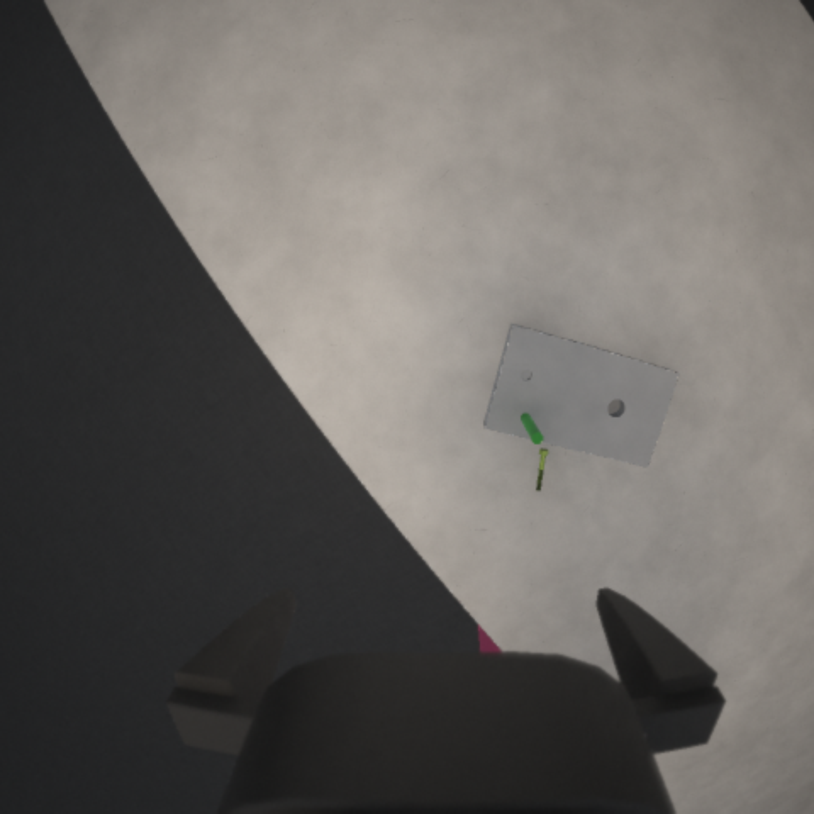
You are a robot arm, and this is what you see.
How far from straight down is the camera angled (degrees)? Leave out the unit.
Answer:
14
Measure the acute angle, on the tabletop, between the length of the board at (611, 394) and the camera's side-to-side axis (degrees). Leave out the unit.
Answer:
13
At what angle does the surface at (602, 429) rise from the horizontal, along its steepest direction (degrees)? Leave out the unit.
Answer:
0
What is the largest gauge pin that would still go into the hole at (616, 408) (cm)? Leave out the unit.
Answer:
1.3
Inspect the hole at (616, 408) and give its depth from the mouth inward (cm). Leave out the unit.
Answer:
1.1
